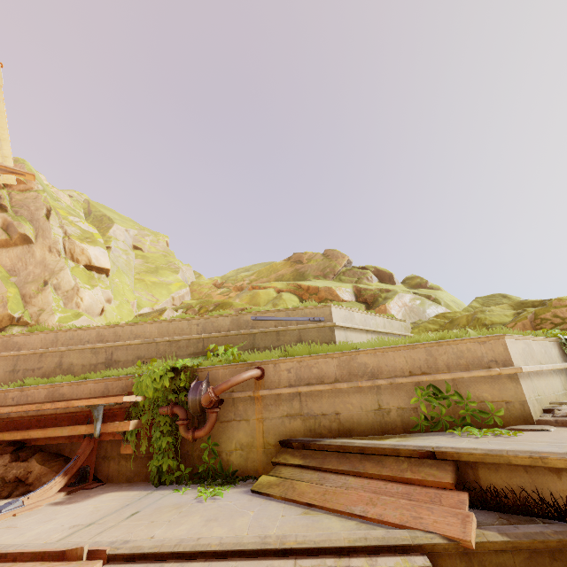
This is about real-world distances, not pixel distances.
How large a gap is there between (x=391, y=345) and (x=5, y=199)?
1740cm

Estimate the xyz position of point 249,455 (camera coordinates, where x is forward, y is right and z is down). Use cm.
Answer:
(501, -60, 305)

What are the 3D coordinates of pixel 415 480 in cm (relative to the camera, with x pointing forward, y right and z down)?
(323, 151, 225)

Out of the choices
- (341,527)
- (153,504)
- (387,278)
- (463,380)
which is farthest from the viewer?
(387,278)

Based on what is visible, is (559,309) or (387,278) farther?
(387,278)

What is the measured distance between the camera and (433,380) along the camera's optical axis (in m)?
4.76

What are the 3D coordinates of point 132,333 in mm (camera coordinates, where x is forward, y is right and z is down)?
(7848, -4181, 1386)

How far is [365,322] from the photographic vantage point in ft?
28.8

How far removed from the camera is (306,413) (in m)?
5.04

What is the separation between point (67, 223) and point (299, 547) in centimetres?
1607

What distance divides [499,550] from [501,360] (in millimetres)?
2998

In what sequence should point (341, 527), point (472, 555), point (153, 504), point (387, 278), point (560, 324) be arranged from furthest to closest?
point (387, 278), point (560, 324), point (153, 504), point (341, 527), point (472, 555)

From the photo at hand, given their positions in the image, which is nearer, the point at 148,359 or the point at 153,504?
the point at 153,504

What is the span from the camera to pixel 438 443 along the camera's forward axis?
374 centimetres

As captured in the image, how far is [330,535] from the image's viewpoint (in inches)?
106

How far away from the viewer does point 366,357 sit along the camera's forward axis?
512 centimetres

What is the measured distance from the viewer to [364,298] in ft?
51.0

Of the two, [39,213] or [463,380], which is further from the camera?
[39,213]

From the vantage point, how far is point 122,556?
2.76m

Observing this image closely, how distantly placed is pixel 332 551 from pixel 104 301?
13213 mm

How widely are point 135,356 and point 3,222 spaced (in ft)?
35.3

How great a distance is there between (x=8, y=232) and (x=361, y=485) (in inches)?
643

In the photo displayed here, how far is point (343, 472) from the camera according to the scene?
3830 millimetres
